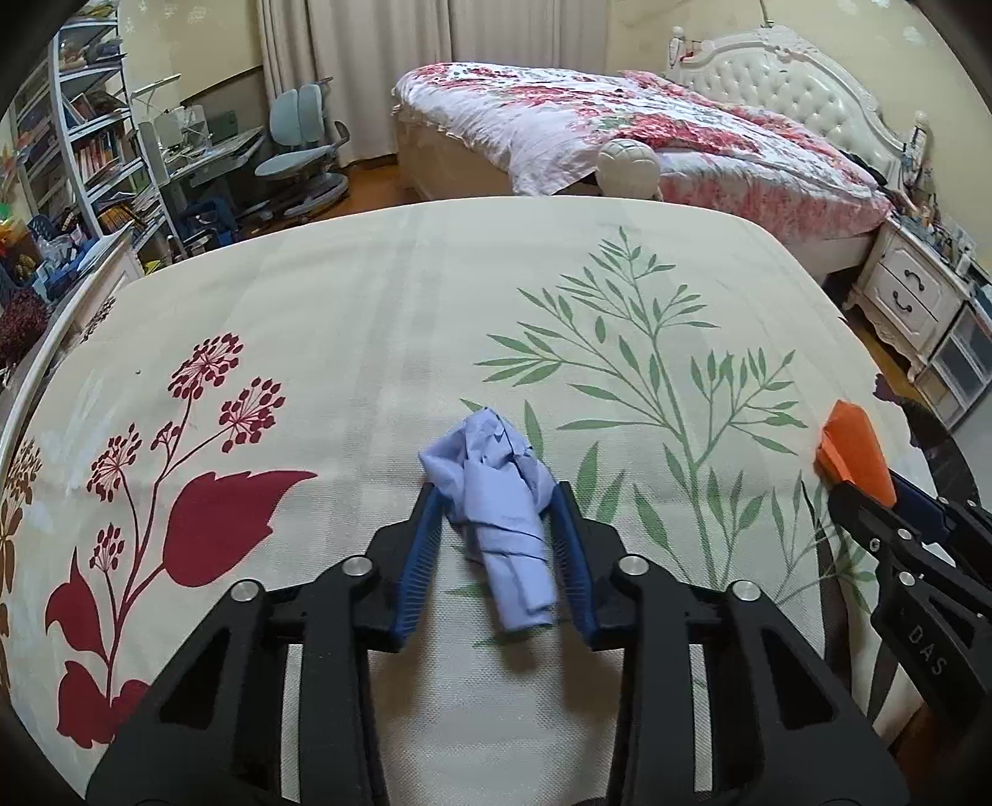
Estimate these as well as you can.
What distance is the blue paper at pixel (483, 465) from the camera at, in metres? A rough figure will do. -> 0.12 m
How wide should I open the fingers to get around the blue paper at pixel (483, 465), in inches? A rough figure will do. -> 1 in
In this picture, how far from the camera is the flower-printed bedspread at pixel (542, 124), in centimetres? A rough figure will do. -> 52 cm
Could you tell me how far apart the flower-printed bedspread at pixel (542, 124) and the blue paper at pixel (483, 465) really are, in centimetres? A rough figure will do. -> 64 cm
